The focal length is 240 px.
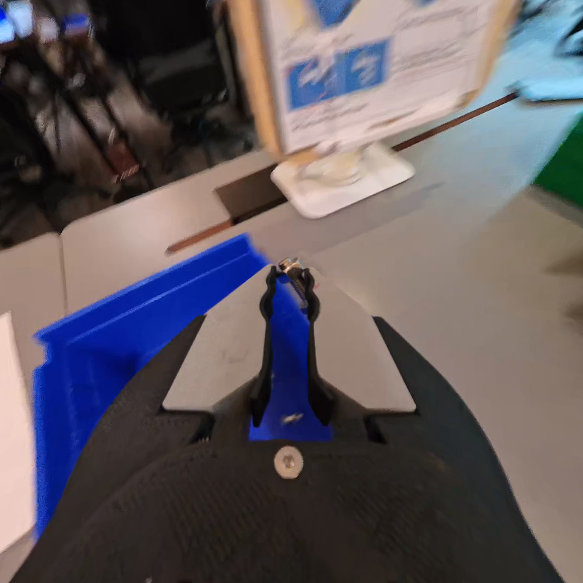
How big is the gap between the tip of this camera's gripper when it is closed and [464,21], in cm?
37.5

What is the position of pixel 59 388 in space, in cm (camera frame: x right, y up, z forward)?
(-19.7, -8.2, 20.8)

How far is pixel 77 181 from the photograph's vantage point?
1.768 m

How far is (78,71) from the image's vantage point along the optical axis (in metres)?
2.383

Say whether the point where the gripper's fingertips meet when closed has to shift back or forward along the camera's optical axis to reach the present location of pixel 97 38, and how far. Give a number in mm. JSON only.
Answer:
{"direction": "forward", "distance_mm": 980}

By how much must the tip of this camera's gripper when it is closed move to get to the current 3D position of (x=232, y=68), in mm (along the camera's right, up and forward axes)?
(-479, 1802, 1843)

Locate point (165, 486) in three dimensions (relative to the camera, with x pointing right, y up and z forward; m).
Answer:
(-0.024, -0.037, 0.046)

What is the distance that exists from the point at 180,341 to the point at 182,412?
27 mm

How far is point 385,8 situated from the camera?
243 millimetres

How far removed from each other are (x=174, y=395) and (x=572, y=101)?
36.39 inches

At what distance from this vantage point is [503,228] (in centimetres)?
37.5

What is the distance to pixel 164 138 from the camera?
203.2 cm

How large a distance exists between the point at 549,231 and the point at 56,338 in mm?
633

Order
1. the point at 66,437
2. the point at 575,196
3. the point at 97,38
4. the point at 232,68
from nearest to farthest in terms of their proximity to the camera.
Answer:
the point at 66,437 → the point at 575,196 → the point at 97,38 → the point at 232,68

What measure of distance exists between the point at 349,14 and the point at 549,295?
15.51 inches

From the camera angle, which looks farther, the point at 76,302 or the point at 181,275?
the point at 76,302

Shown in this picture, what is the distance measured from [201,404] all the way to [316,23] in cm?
32.8

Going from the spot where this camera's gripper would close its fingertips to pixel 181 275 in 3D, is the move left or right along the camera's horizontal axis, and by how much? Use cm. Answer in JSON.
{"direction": "left", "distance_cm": 11.5}

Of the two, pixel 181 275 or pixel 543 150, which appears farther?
pixel 543 150

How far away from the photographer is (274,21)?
217 millimetres

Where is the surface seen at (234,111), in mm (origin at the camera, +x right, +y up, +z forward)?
(-516, 1625, 2206)

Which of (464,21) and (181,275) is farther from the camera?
(464,21)

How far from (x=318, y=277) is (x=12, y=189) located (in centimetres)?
256.8

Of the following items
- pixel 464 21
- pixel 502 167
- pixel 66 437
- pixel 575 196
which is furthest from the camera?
pixel 502 167

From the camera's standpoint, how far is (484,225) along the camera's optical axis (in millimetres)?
380

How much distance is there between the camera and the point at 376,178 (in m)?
0.449

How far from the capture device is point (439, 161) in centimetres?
46.7
